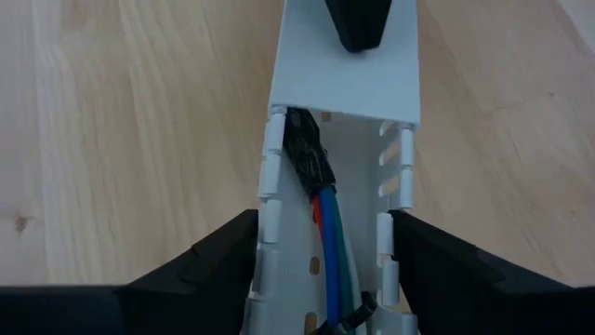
The spot at pixel (48, 155) is at a depth of thirteen centimetres.
The spot at pixel (399, 43) is at a depth of eleven centimetres.
The spot at pixel (28, 47) is at a depth of fifteen centimetres.
The spot at pixel (338, 284) is at a depth of eleven centimetres.
The spot at pixel (259, 166) is at a depth of fourteen centimetres.
The spot at pixel (83, 236) is at a depth of twelve centimetres.
In this image, the depth of the spot at pixel (299, 121) is roughly twelve centimetres.
